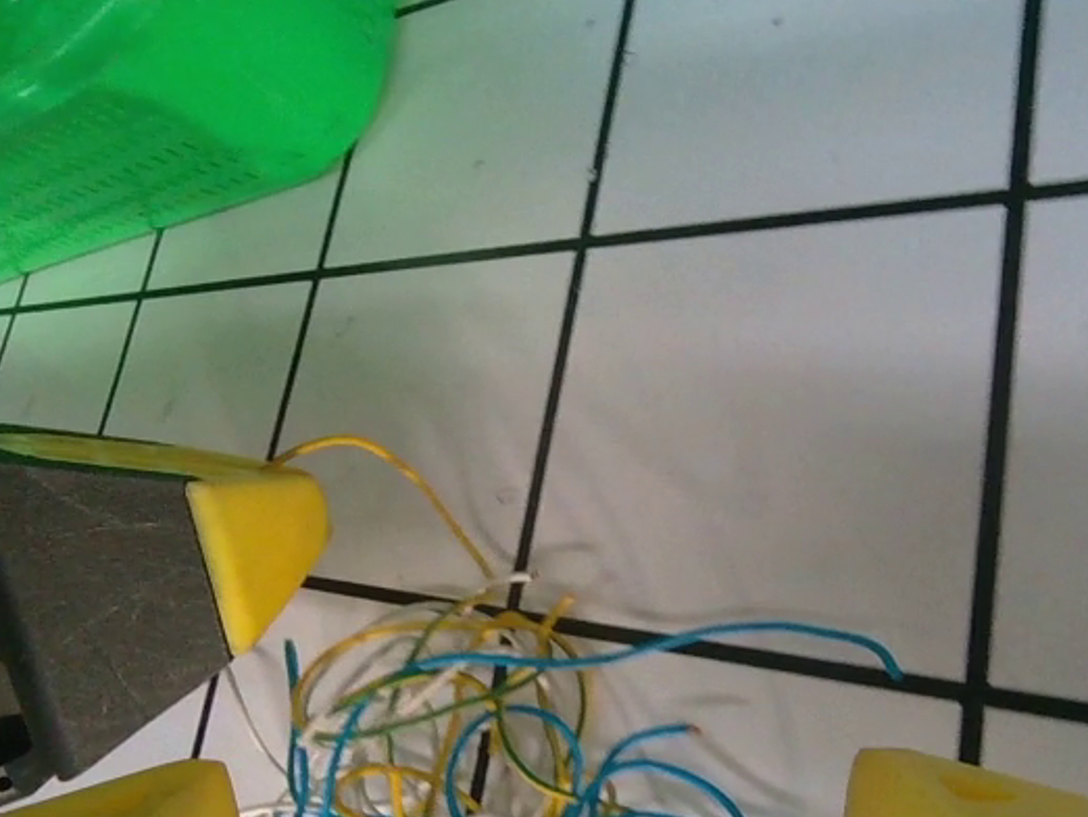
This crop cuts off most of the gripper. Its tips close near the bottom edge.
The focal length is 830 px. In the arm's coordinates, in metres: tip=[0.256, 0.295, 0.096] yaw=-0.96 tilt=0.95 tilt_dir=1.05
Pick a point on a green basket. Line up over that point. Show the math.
Green basket: pixel (105, 138)
Going straight down, the gripper lands at: (758, 800)
Error right in the picture ≈ -0.150 m
Error up in the picture ≈ 0.185 m
Picture right, in the arm's axes = (cos(yaw), sin(yaw)) = (cos(-0.96), sin(-0.96)) = (0.574, -0.819)
Picture up, in the arm's axes = (-sin(yaw), cos(yaw)) = (0.819, 0.574)
Move = error right × picture right + error up × picture up = -0.150 × (0.574, -0.819) + 0.185 × (0.819, 0.574) = (0.065, 0.229) m
New position = tip + move = (0.256, 0.295) + (0.065, 0.229) = (0.321, 0.524) m
Distance to move = √(0.065² + 0.229²) = 0.238 m
Lined up already (within 0.02 m)? 0.238 ≥ 0.02, so no
